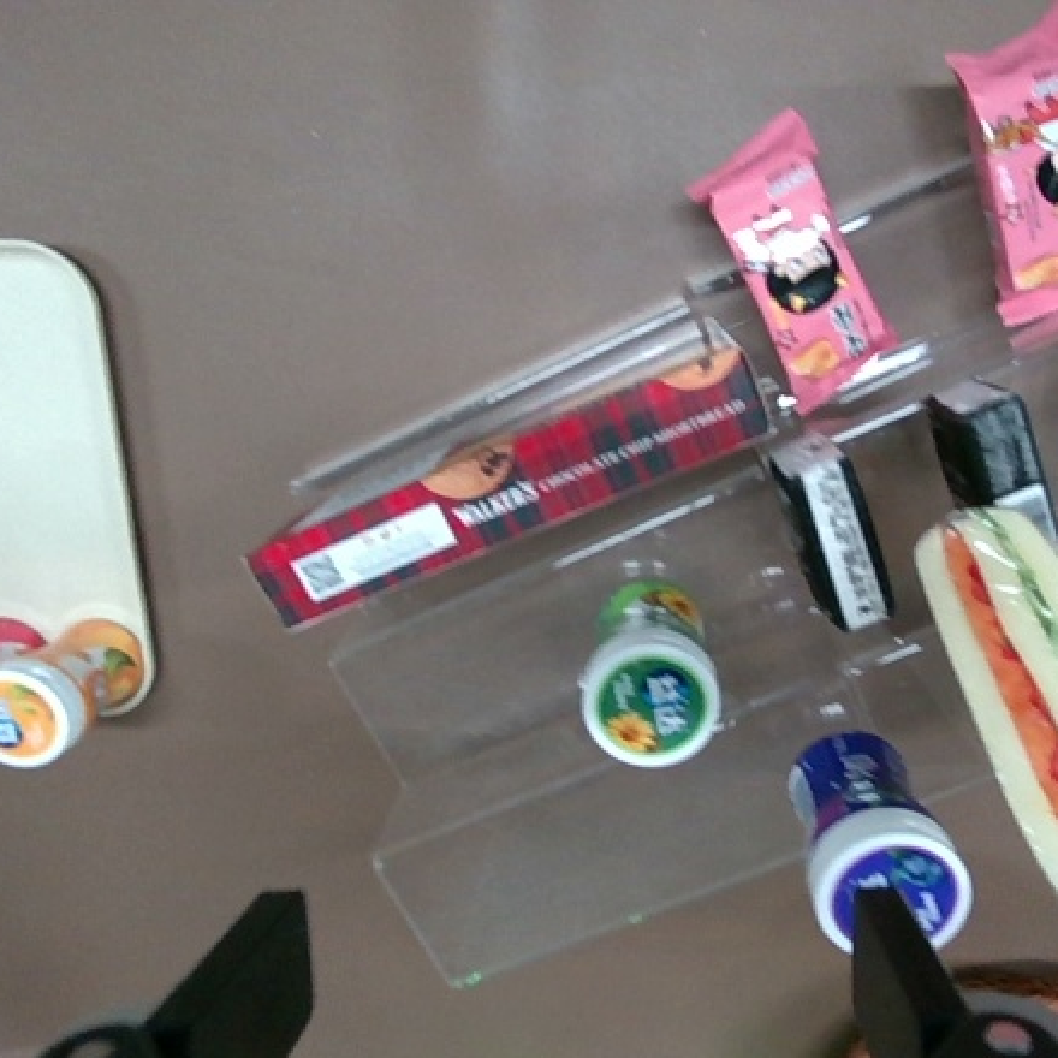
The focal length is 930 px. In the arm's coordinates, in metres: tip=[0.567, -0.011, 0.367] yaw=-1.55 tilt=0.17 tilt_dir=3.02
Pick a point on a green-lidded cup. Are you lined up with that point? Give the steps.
Green-lidded cup: at (655, 681)
Spot straight below the gripper: (647, 476)
Gap right in the image ~ 0.006 m
Gap up in the image ~ -0.049 m
Image right, in the arm's axes = (cos(yaw), sin(yaw)) = (cos(-1.55), sin(-1.55)) = (0.021, -1.000)
Image up, in the arm's axes = (-sin(yaw), cos(yaw)) = (1.000, 0.021)
Move = gap right * image right + gap up * image up = 0.006 * (0.021, -1.000) + (-0.049) * (1.000, 0.021) = (-0.049, -0.007) m
New position = tip + move = (0.567, -0.011) + (-0.049, -0.007) = (0.518, -0.018) m
Length of the move = sqrt((-0.049)**2 + (-0.007)**2) = 0.049 m
Lined up (within 0.02 m)? 0.049 >= 0.02, so no
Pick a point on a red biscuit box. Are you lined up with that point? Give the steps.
Red biscuit box: at (508, 489)
Spot straight below the gripper: (647, 476)
Gap right in the image ~ -0.057 m
Gap up in the image ~ 0.017 m
Image right, in the arm's axes = (cos(yaw), sin(yaw)) = (cos(-1.55), sin(-1.55)) = (0.021, -1.000)
Image up, in the arm's axes = (-sin(yaw), cos(yaw)) = (1.000, 0.021)
Move = gap right * image right + gap up * image up = -0.057 * (0.021, -1.000) + 0.017 * (1.000, 0.021) = (0.016, 0.057) m
New position = tip + move = (0.567, -0.011) + (0.016, 0.057) = (0.583, 0.046) m
Length of the move = sqrt(0.016**2 + 0.057**2) = 0.059 m
Lined up (within 0.02 m)? 0.059 >= 0.02, so no
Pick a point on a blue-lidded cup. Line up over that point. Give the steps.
Blue-lidded cup: at (883, 842)
Spot straight below the gripper: (647, 476)
Gap right in the image ~ 0.085 m
Gap up in the image ~ -0.085 m
Image right, in the arm's axes = (cos(yaw), sin(yaw)) = (cos(-1.55), sin(-1.55)) = (0.021, -1.000)
Image up, in the arm's axes = (-sin(yaw), cos(yaw)) = (1.000, 0.021)
Move = gap right * image right + gap up * image up = 0.085 * (0.021, -1.000) + (-0.085) * (1.000, 0.021) = (-0.083, -0.087) m
New position = tip + move = (0.567, -0.011) + (-0.083, -0.087) = (0.484, -0.098) m
Length of the move = sqrt((-0.083)**2 + (-0.087)**2) = 0.120 m
Lined up before moving (within 0.02 m)? 0.120 >= 0.02, so no
